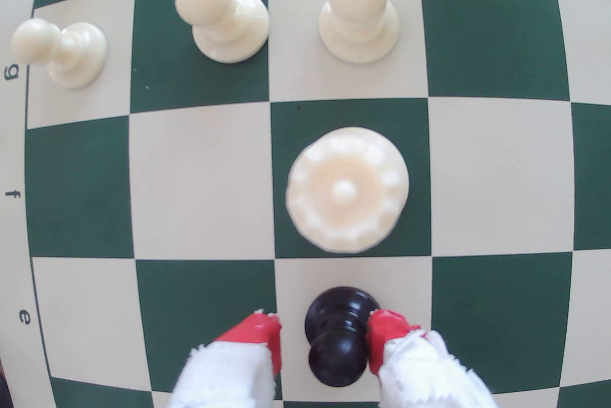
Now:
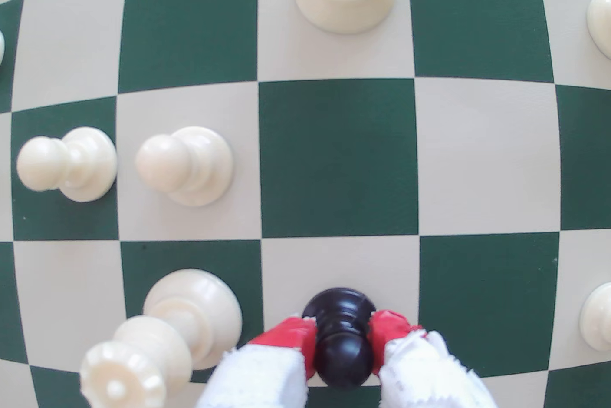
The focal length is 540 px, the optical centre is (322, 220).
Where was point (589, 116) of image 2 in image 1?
out of view
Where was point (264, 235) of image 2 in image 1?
[432, 93]
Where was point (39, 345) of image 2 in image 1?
[151, 233]
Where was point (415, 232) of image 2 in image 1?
[566, 97]
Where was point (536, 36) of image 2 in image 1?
out of view
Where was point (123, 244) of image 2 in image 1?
[273, 105]
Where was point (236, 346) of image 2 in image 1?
[399, 211]
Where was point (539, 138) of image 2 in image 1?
out of view
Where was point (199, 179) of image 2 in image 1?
[374, 28]
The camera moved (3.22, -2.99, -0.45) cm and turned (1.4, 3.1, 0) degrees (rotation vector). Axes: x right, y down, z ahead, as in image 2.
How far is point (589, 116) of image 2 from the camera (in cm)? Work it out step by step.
In image 1: out of view, so can't triangulate
Depth by eye ≈ 12.0 cm
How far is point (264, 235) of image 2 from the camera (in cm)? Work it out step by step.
In image 1: (432, 93)
Lens distortion: too large to triangulate
Depth by eye ≈ 12.6 cm
